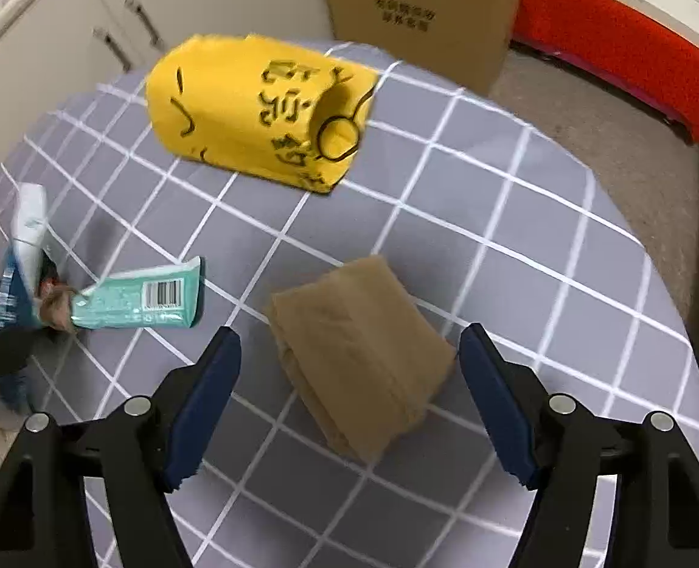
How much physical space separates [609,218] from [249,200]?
16.3 cm

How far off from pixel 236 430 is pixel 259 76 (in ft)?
0.44

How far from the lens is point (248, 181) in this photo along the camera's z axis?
0.16 m

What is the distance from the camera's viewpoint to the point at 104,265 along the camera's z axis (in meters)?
0.16

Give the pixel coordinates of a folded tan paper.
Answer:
(361, 352)

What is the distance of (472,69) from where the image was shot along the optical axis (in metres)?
0.78

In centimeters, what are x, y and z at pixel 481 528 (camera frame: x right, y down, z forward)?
(4.9, 9.5, 11.5)

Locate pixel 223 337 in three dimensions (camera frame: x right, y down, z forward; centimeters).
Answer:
(-3.8, 1.7, 10.9)

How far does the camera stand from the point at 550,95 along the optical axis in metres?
0.94

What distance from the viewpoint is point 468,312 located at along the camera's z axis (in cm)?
13.7

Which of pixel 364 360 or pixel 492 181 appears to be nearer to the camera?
pixel 364 360

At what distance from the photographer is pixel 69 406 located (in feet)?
0.48

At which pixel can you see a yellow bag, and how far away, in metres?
(258,108), 0.118 metres

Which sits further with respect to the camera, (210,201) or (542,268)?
(210,201)

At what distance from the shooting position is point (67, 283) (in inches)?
6.49

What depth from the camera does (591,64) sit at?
2.708 feet

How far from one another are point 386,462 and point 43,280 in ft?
0.61

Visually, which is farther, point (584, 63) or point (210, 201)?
point (584, 63)

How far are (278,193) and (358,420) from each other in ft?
0.33
